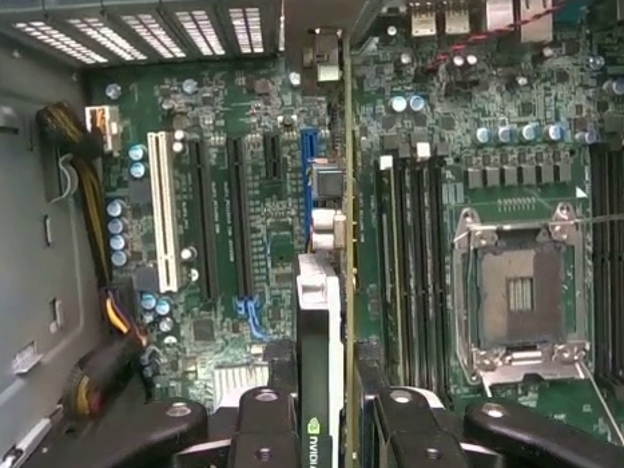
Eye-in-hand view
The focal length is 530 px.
To pick up the CPU socket, how wide is it across, in mm?
Answer: 77 mm
In this picture, how far from the camera is the CPU socket, in mm?
Answer: 299 mm
